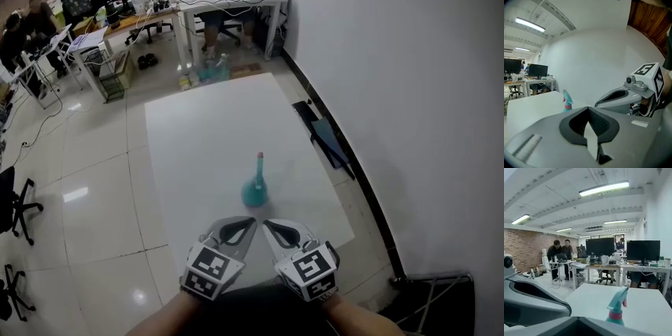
Estimate how far from the lens point <512, 220> is. Answer in metres. Digits only.
3.61

Estimate how far from the lens the spray bottle seen at <616, 305> is. Answer in metres. Digits only.
0.16

Estimate how far from the lens point <512, 213> is. Answer in metres. Digits only.
3.02

Estimate how far from the lens point <547, 275> is. Answer in metres. Digits only.
3.78

Estimate how far from the lens point <652, 266> is. Answer in metres. Digits only.
1.44

